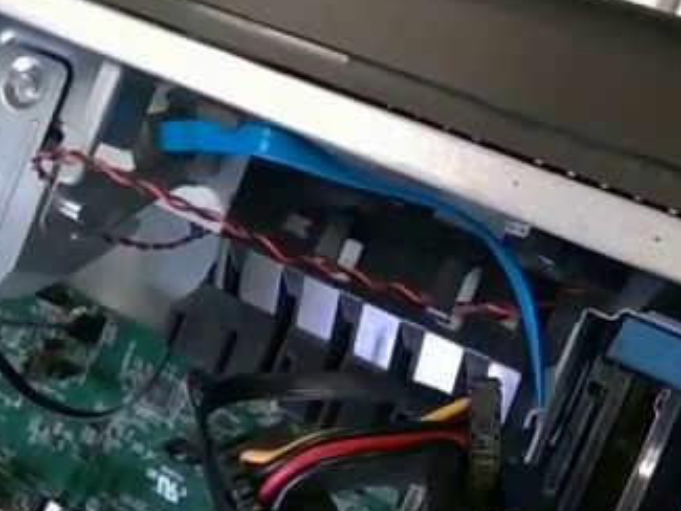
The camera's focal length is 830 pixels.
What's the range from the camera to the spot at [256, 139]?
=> around 18.8 cm
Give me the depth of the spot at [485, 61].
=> around 15.9 cm
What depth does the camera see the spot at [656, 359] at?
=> around 15.3 cm
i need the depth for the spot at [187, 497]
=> around 35.4 cm
